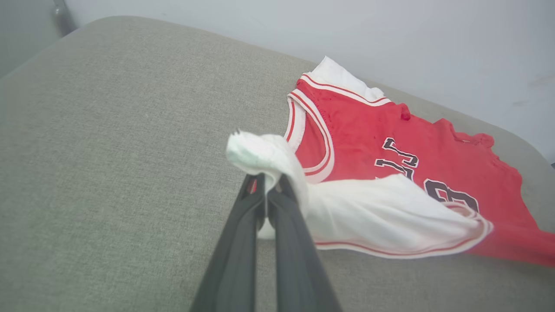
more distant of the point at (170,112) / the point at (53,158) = The point at (170,112).
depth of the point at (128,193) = 19.1 cm.
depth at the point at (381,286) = 20.3 cm.
